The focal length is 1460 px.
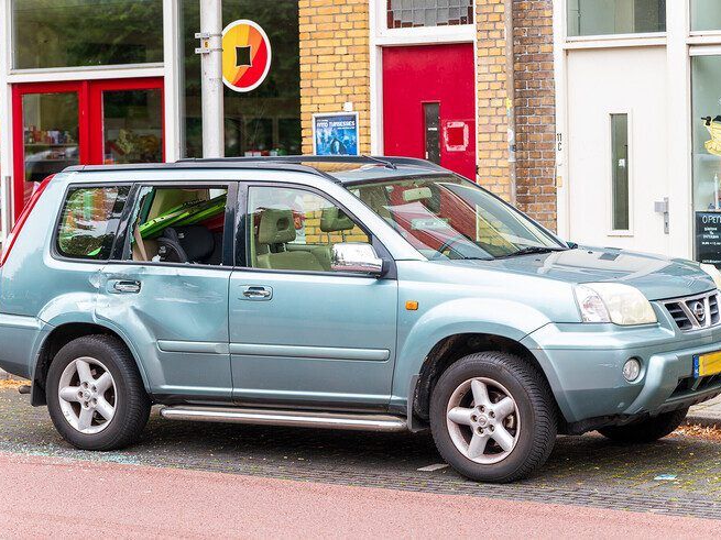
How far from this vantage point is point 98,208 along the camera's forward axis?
9.38 meters

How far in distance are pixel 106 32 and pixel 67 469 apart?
829 cm

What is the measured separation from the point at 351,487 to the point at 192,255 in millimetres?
2012

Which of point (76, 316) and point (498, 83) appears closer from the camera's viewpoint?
point (76, 316)

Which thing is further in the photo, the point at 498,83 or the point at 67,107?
the point at 67,107

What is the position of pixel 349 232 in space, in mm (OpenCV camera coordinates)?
(-63, -216, 8438)

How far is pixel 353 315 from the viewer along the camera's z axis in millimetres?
8172

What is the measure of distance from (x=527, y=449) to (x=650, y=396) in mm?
694

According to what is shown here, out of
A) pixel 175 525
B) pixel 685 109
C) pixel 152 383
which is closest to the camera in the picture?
pixel 175 525

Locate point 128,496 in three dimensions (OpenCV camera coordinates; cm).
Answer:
(-122, 120, 772)

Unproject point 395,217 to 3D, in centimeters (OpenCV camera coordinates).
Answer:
(20, -30, 843)

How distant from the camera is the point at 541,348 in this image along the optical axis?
25.1 feet

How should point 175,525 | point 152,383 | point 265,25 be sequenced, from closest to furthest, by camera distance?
point 175,525
point 152,383
point 265,25

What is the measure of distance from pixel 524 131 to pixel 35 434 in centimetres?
544

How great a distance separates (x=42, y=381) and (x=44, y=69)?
25.0ft

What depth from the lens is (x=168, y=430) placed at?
10068 mm

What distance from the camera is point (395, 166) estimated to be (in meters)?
9.05

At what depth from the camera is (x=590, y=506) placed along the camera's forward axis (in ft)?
23.8

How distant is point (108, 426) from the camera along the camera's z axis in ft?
29.8

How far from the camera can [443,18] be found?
1378 cm

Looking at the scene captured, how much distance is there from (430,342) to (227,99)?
24.8 ft

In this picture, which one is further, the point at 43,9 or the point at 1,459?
the point at 43,9

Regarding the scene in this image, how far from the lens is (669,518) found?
6928mm
